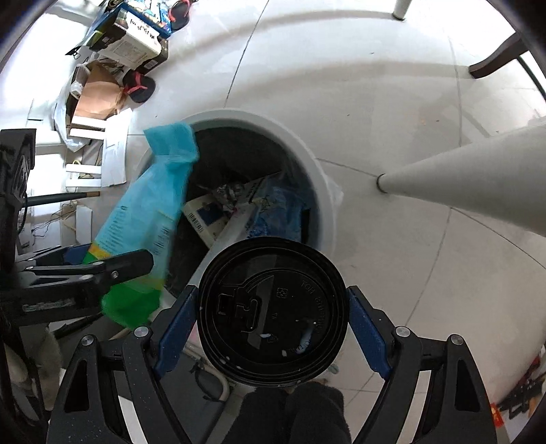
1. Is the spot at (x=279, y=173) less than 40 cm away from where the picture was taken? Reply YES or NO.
YES
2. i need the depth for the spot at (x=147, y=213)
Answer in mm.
138 mm
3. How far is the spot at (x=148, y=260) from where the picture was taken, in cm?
12.2 cm
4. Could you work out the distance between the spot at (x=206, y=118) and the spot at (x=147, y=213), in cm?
10.7 cm
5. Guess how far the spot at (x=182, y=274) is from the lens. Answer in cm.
26.5 cm
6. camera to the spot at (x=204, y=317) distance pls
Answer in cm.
10.4 cm
